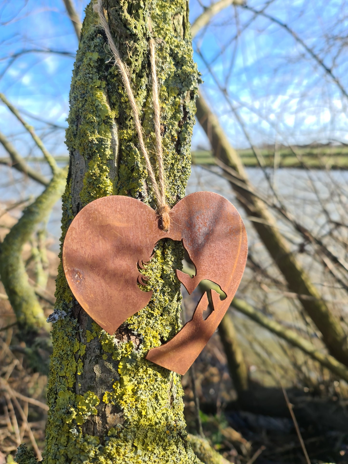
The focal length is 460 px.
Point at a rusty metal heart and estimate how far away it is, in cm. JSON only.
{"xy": [133, 244], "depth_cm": 25.1}
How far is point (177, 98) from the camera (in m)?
0.265
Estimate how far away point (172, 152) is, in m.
0.267
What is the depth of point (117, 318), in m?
0.247
